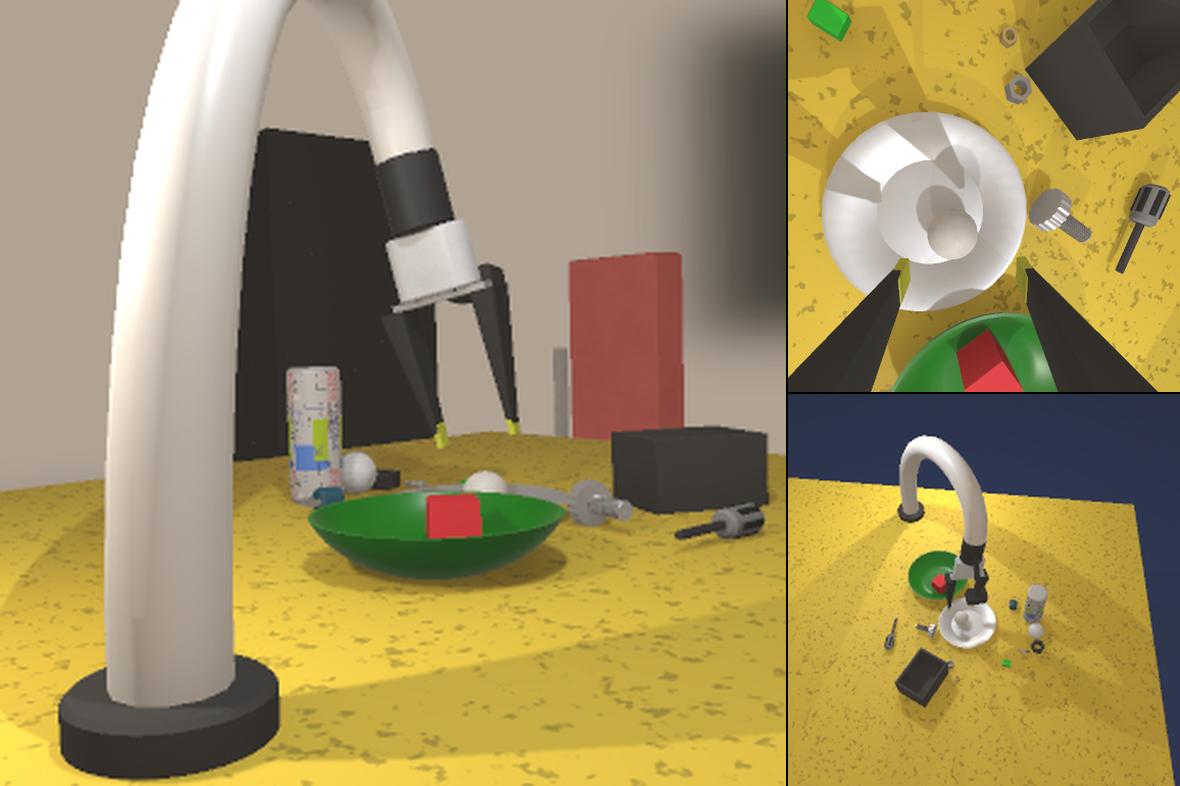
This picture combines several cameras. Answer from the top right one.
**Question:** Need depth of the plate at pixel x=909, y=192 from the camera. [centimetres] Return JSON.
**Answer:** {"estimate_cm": 17.9}

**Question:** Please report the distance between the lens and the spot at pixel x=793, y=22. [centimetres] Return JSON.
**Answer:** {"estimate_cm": 14.5}

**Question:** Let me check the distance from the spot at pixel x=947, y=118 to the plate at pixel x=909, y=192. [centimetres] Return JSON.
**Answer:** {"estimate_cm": 6.7}

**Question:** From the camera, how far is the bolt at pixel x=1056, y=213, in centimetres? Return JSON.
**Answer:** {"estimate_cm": 18.3}

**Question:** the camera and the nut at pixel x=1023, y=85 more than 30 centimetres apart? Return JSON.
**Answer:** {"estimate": false}

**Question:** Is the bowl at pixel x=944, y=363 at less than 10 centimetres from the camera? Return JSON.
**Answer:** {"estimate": false}

